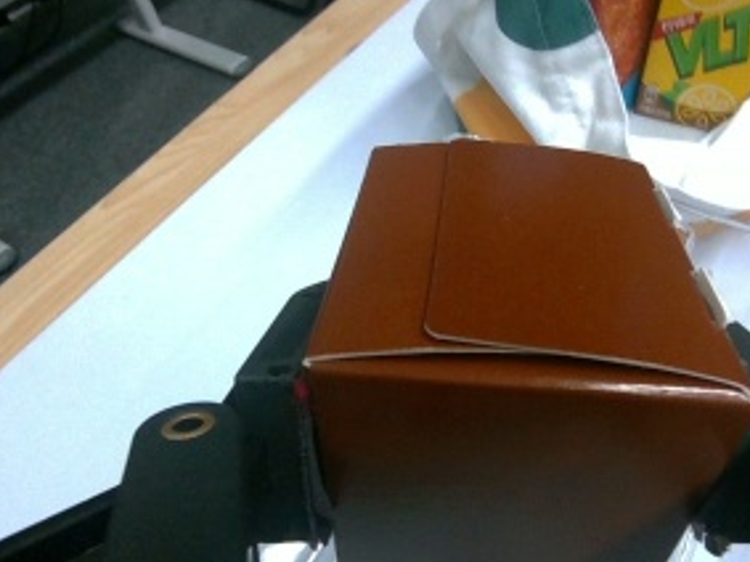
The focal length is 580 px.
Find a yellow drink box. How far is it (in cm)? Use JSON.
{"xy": [719, 19], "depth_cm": 31.6}
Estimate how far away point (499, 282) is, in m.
0.077
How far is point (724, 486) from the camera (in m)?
0.079
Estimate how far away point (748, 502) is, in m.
0.080
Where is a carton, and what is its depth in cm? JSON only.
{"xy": [536, 406], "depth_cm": 6.7}
